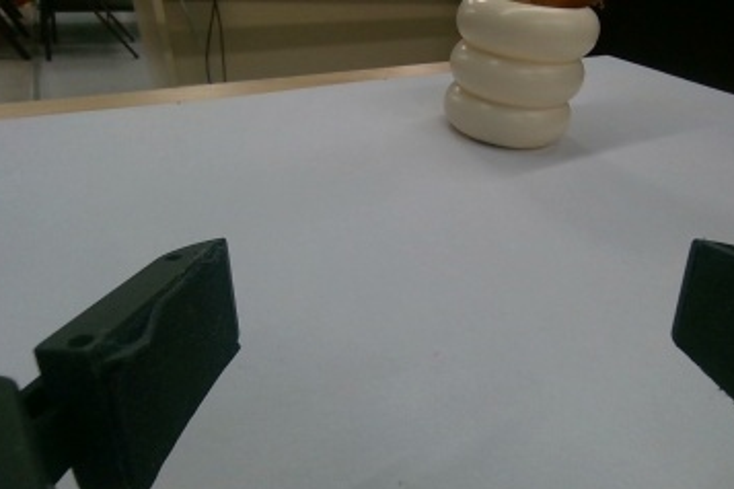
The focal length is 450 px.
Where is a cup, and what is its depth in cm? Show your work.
Location: (517, 79)
Opposite edges: (450, 60), (582, 79)
Apparent span = sqrt((582 - 450)^2 + (79 - 60)^2) = 133 px
Real span ≈ 10.0 cm
Distance from the camera = focal length * real span / apparent span = 450 * 10.0 / 133 = 33.8 cm
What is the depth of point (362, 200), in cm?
27.0
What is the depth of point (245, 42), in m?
1.44
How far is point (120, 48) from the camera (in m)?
3.02
